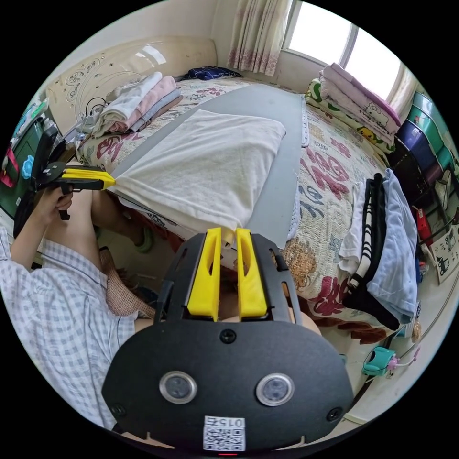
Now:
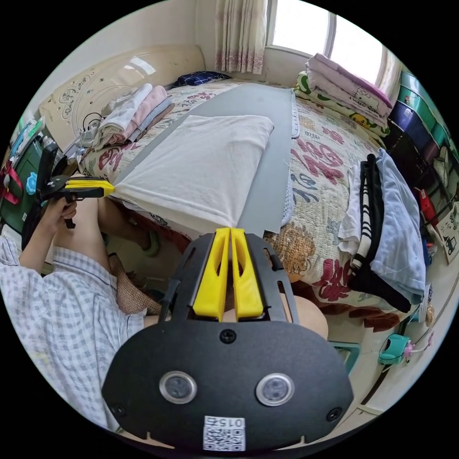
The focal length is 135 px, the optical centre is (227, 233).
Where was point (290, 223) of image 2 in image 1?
[295, 238]
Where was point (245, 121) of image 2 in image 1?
[258, 124]
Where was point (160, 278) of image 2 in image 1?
[152, 276]
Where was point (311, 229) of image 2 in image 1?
[315, 245]
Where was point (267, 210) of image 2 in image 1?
[273, 223]
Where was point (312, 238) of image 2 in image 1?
[314, 255]
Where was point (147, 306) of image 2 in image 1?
[138, 308]
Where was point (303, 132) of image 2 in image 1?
[312, 141]
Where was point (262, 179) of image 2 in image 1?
[270, 188]
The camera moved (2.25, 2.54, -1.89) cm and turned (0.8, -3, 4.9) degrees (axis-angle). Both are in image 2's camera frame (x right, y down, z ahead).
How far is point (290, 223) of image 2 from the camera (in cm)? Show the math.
Same point in image 1: (295, 238)
Lens distortion: too large to triangulate
Depth: about 31.0 cm
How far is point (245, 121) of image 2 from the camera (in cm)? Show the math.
Same point in image 1: (258, 124)
Lens distortion: too large to triangulate
Depth: about 34.4 cm
